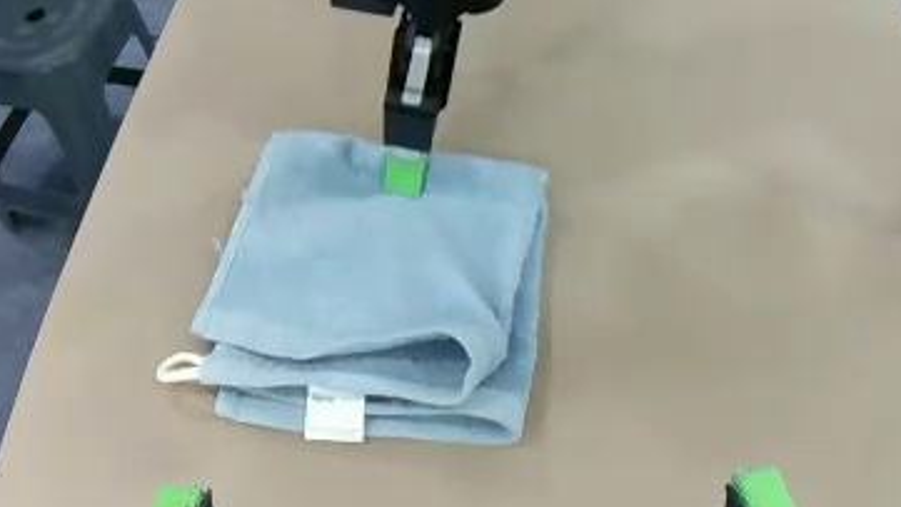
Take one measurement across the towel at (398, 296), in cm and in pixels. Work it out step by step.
Actual size ≈ 18.7 cm
Edge pixels: (219, 269), (537, 317)
Size in the image = √((537 - 219)² + (317 - 269)²) = 322 px
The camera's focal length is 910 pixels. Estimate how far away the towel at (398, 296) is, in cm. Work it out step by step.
Depth = focal length · actual size / size in the image = 910 · 18.7 / 322 = 52.8 cm
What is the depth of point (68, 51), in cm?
127.6
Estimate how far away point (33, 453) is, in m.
0.455
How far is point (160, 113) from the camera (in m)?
0.601
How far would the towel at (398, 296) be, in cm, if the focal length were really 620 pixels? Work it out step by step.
Depth = focal length · actual size / size in the image = 620 · 18.7 / 322 = 36.0 cm
